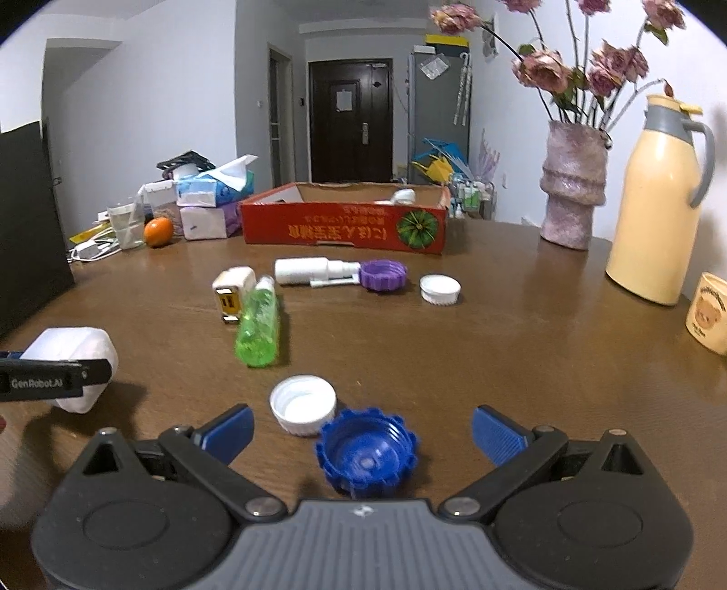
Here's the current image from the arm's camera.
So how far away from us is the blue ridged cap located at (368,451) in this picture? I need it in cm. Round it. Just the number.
18
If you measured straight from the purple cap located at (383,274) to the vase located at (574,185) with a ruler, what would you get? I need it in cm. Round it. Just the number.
41
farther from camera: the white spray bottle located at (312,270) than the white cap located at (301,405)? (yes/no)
yes
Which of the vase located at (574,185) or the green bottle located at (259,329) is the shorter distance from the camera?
green bottle
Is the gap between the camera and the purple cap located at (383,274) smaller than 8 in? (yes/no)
no
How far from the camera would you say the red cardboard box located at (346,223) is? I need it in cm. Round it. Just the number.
48
